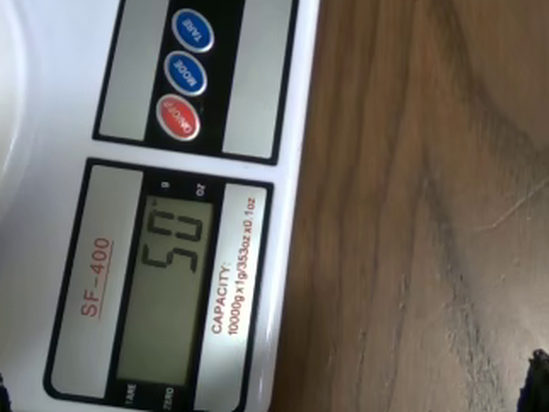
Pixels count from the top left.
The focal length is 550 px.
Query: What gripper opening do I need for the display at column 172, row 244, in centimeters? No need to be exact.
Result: 2 centimeters
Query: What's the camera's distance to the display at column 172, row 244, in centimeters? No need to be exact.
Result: 16 centimeters
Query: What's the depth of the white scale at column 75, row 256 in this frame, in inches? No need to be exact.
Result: 6 inches
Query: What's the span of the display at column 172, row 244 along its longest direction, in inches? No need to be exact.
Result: 2 inches
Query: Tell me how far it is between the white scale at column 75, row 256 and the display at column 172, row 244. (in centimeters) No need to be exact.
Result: 3 centimeters
